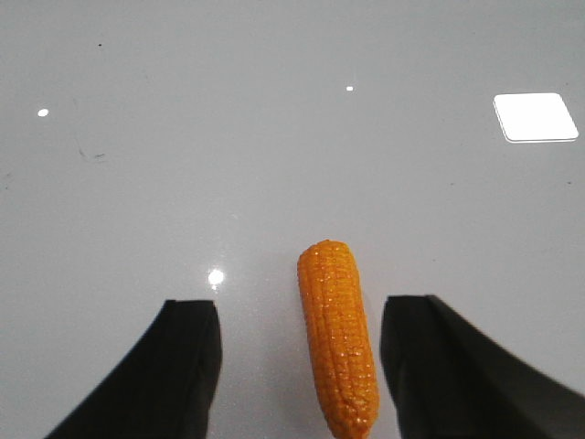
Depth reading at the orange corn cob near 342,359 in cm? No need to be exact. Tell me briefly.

About 28 centimeters from the camera.

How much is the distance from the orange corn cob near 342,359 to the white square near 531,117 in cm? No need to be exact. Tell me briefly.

They're about 33 centimeters apart.

